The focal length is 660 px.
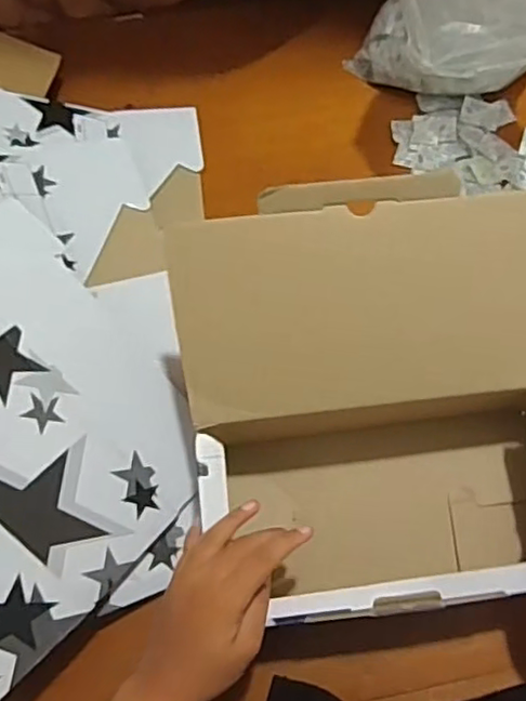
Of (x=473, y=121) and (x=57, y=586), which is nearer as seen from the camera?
(x=57, y=586)

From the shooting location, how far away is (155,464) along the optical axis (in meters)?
0.564

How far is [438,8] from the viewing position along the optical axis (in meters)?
0.591

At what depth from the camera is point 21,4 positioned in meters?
0.785

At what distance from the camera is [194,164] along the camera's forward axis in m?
0.707

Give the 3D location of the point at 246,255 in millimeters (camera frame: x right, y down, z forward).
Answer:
(-7, -62, 469)

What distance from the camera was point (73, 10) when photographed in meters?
0.817

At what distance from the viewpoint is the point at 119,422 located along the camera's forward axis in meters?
0.560

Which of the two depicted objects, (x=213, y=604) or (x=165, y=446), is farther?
(x=165, y=446)

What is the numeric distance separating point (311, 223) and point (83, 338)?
0.219 metres

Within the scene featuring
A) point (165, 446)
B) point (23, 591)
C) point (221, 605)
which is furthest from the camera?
point (165, 446)

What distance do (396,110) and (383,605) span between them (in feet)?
1.664

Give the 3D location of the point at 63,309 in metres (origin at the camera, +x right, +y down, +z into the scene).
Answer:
(-0.154, -0.028, 0.566)

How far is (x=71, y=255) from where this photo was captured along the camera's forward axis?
0.637m

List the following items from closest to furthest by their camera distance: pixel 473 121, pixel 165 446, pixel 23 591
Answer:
pixel 23 591 < pixel 165 446 < pixel 473 121

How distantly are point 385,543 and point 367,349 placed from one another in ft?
0.582

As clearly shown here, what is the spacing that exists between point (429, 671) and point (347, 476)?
17.7 centimetres

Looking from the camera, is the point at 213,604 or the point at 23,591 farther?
the point at 23,591

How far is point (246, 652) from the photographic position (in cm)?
42.2

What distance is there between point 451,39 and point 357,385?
1.006 feet

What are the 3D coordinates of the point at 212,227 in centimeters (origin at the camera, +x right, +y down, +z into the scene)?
(-2.9, -7.9, 46.1)

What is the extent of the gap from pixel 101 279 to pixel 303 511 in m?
0.282

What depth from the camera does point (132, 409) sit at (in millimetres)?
567
